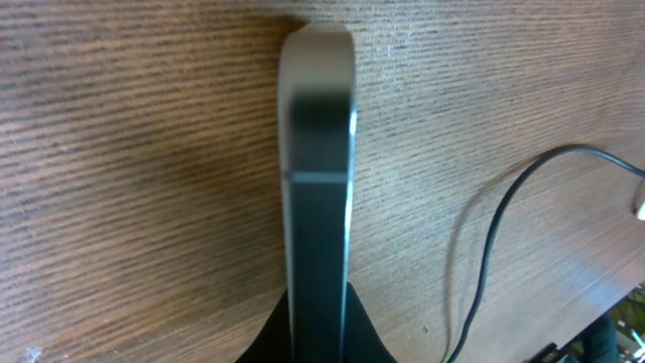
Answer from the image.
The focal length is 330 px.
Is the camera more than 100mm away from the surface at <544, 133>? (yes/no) Yes
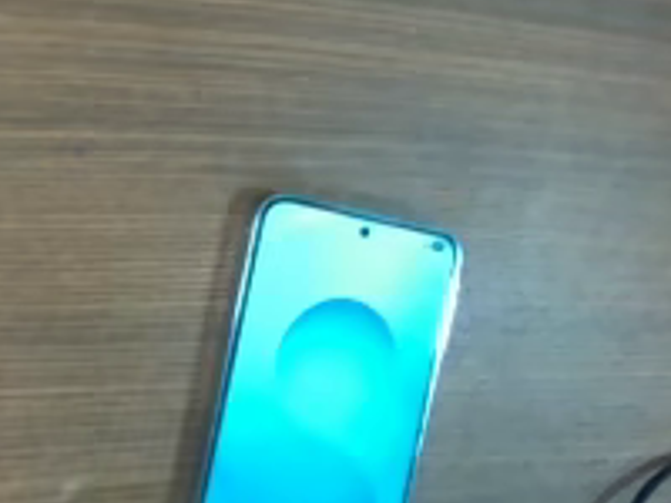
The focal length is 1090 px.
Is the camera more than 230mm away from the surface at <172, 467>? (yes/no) Yes
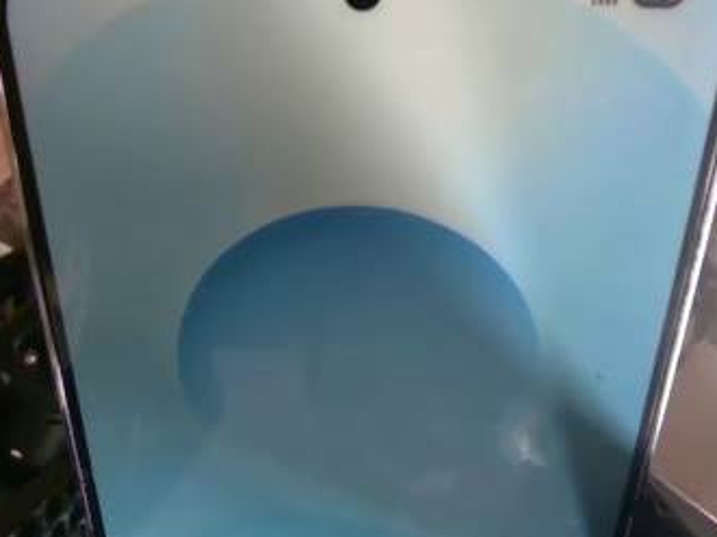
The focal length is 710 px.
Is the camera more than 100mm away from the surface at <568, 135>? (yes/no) No
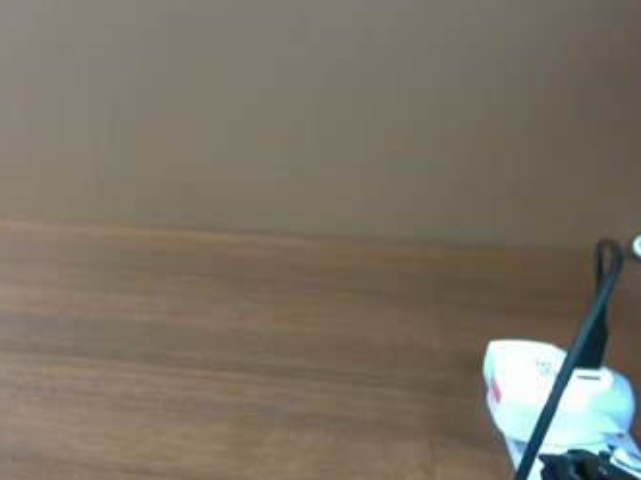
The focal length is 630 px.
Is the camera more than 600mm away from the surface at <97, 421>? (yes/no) No
